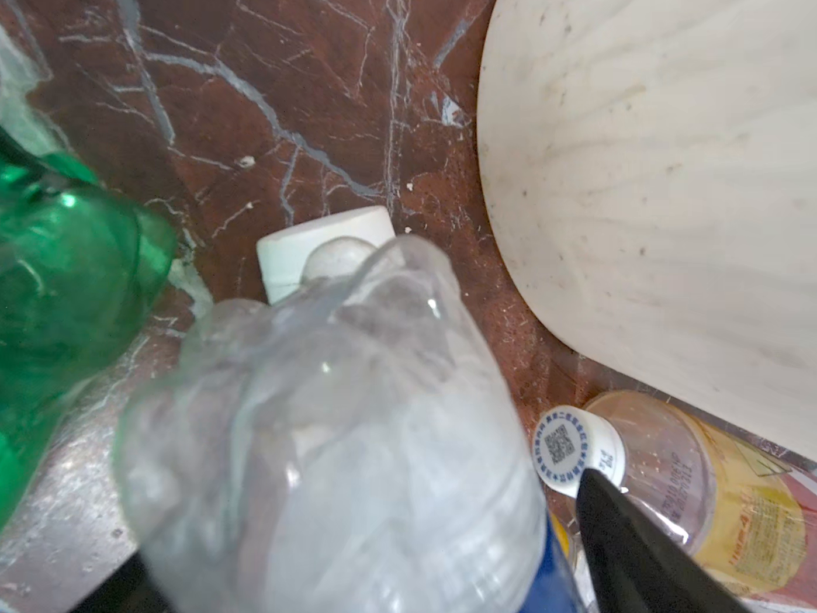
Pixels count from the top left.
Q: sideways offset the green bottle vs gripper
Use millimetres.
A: left 65 mm
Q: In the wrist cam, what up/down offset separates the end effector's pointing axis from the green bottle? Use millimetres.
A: up 58 mm
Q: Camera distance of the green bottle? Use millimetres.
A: about 65 mm
